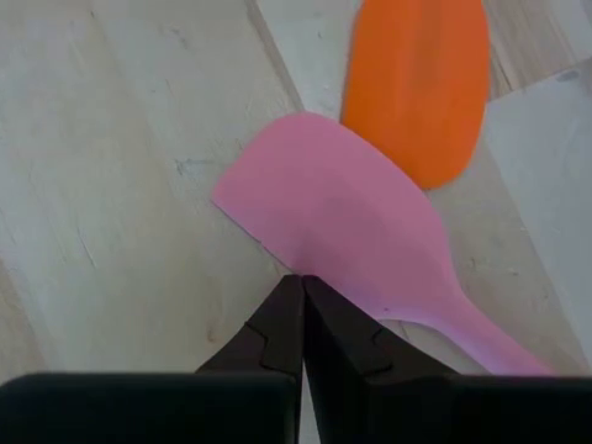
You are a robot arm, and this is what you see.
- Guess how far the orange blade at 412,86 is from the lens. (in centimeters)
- 10.8 cm
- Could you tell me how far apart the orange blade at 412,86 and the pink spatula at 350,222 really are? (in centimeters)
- 4.0 cm
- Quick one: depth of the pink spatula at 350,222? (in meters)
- 0.105 m
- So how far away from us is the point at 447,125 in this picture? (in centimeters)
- 10.9 cm
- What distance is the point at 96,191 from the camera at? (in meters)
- 0.104 m
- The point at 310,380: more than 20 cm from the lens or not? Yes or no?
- No
